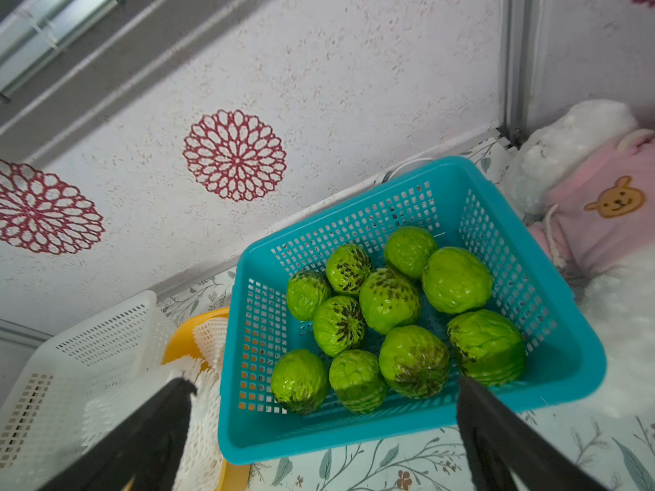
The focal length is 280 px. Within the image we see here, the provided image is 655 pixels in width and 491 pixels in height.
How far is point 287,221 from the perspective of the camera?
2.009ft

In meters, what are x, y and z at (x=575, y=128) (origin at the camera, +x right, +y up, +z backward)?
(0.274, 0.121, -0.303)

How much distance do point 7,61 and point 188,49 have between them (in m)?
0.186

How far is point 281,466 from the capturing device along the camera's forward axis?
35.7 cm

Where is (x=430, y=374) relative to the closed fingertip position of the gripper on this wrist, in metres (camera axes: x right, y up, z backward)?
(0.106, -0.073, -0.187)

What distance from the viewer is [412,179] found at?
1.207 feet

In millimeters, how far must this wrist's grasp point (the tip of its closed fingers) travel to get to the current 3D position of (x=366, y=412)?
256

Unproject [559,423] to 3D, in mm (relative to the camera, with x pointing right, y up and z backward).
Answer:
(223, -159, -269)

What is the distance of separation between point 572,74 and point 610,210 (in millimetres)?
195

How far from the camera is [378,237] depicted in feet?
1.390

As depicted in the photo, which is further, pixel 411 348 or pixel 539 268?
pixel 411 348

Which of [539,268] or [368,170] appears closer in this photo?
[539,268]

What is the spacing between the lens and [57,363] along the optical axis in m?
0.581

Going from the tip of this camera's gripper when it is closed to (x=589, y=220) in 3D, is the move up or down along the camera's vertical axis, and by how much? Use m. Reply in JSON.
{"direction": "up", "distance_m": 0.072}

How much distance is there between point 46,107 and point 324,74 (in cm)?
40.5

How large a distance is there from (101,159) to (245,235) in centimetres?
28.0

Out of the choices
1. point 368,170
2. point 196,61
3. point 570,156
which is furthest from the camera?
point 368,170

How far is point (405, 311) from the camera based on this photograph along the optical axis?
326mm

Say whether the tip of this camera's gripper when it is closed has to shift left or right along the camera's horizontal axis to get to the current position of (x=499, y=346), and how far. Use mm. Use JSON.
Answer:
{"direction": "right", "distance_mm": 163}

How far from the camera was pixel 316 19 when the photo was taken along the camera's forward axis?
371 millimetres

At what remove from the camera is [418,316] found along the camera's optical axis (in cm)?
34.2

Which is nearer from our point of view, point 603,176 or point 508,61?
point 603,176

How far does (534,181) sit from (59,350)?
892 mm

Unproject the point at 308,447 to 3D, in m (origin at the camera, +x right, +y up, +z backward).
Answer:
(-0.017, -0.171, -0.253)

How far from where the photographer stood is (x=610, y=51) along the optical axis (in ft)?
0.951

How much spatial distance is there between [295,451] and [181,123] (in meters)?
0.451

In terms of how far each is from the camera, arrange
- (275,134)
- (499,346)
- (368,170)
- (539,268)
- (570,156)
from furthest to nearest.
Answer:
(368,170) > (275,134) > (570,156) > (499,346) > (539,268)
